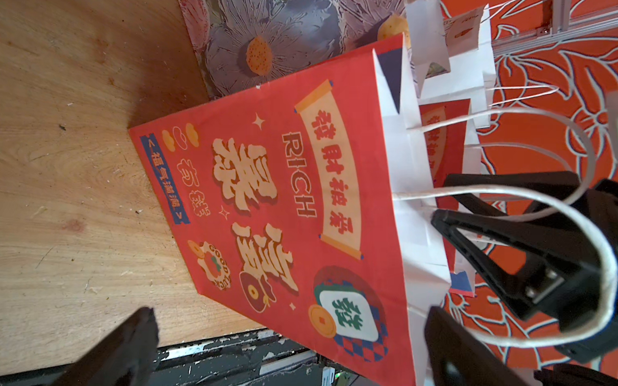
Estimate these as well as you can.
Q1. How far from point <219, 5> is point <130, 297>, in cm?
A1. 31.5

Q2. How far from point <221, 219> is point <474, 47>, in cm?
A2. 44.9

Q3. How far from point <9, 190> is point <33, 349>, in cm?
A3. 13.2

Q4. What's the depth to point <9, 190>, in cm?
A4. 21.1

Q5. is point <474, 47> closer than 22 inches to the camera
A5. yes

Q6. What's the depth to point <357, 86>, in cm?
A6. 14.0

